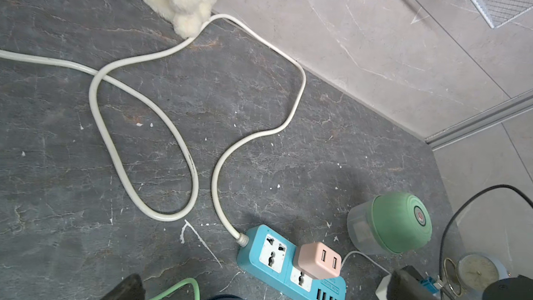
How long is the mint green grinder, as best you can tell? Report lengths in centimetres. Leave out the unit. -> 12.7
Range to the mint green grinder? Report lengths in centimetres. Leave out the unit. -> 36.9
